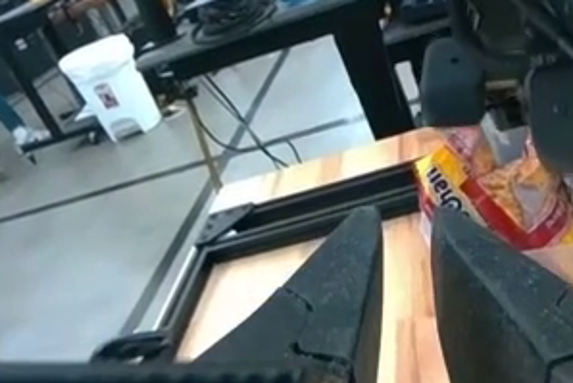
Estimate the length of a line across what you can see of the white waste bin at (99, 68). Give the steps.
Physical span ≈ 60.6 cm
Edges: (90, 43), (128, 133)
Span in the image = √((128 - 90)² + (133 - 43)²) = 98 px
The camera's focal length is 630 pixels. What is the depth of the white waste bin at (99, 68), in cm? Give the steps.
Distance = focal length × physical span / span in the image = 630 × 60.6 / 98 = 389.6 cm
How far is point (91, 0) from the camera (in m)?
4.217
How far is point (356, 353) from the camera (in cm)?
6.3
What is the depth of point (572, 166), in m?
0.296
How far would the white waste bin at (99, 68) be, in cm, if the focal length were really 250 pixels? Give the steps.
Distance = focal length × physical span / span in the image = 250 × 60.6 / 98 = 154.6 cm
